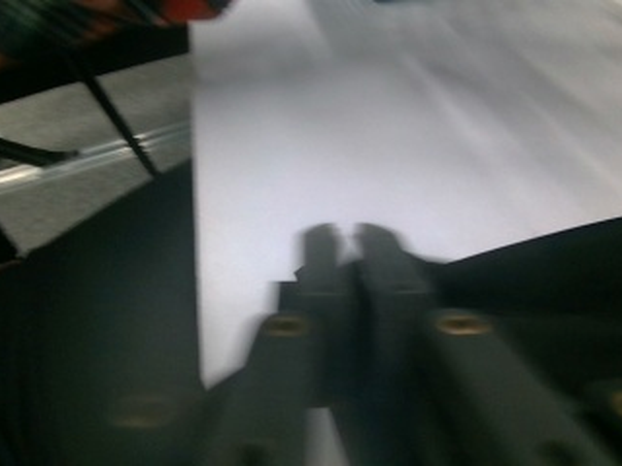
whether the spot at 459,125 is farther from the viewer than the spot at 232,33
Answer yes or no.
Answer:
no
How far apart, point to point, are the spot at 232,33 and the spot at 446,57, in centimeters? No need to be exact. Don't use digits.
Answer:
thirteen centimetres
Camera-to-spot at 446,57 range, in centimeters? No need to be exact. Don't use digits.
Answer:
twenty-two centimetres
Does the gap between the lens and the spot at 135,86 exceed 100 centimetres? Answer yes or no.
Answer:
yes
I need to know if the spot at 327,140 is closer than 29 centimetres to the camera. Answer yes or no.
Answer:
yes
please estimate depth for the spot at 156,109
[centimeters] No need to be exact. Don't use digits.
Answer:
one hundred thirty-six centimetres
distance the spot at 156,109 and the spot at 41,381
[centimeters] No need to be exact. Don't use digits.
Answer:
one hundred twenty-nine centimetres
